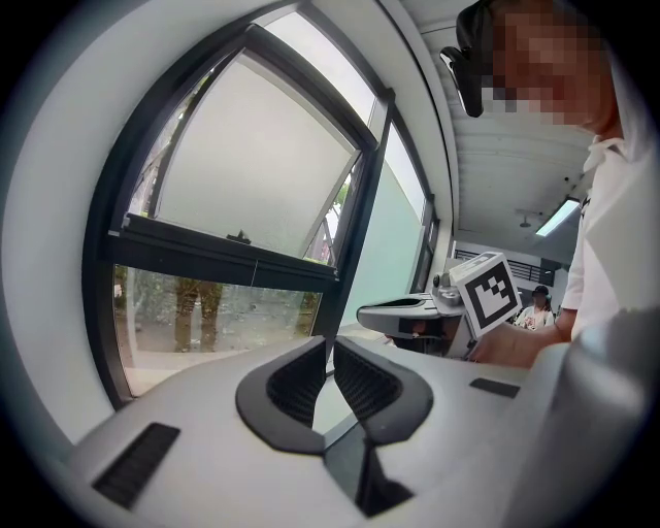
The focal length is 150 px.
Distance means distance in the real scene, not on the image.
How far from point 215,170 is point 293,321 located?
0.874 m

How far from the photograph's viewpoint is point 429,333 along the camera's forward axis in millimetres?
147

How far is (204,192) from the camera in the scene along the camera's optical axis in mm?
514

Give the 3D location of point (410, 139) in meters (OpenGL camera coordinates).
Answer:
(0.841, 1.257, -1.227)

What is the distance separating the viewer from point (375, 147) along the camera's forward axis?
0.756 metres

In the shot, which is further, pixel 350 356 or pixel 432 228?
pixel 432 228

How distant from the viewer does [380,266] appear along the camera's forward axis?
4.283 feet

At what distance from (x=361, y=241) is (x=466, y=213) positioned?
3218mm

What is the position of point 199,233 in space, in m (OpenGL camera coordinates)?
(-0.333, 0.076, -0.332)

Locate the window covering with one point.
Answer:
[258, 156]

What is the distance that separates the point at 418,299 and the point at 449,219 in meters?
3.329

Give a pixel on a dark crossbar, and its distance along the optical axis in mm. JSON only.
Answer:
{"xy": [228, 253], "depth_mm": 401}

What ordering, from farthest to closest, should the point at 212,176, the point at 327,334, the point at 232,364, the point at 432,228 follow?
the point at 432,228, the point at 327,334, the point at 212,176, the point at 232,364

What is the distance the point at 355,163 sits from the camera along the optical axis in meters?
0.821

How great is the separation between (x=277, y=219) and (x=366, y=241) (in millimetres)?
622

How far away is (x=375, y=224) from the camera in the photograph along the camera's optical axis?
111.6 cm

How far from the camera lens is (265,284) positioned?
1.683 feet

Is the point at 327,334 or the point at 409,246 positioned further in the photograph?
the point at 409,246

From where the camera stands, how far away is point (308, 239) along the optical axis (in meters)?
0.939
